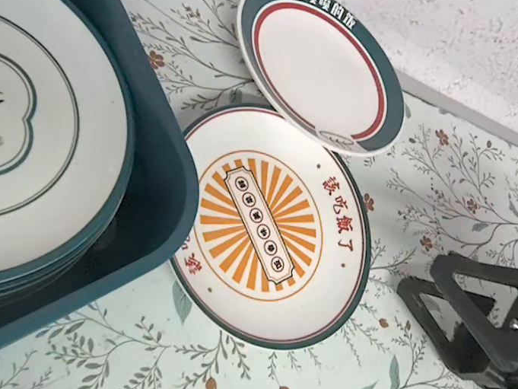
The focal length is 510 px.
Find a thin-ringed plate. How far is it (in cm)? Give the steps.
Location: (271, 263)
Edge pixels: (262, 345), (286, 119)
Apparent size = √((286 − 262)² + (345 − 119)²) = 227 px
True size ≈ 17.2 cm
Depth = focal length × true size ÷ apparent size = 510 × 17.2 ÷ 227 = 38.6 cm
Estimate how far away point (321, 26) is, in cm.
49.0
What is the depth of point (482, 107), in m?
0.630
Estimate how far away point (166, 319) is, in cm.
33.5
